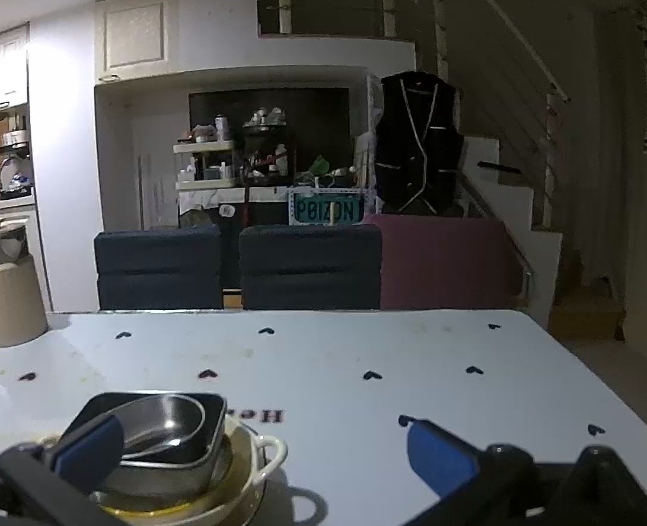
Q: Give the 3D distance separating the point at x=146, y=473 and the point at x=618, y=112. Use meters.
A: 3.27 metres.
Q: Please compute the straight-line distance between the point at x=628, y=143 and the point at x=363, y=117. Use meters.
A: 1.84 metres.
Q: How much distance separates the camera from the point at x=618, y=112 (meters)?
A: 2.40 metres.
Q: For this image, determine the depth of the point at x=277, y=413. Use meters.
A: 0.51 metres.
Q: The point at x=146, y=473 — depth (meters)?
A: 0.28 metres.
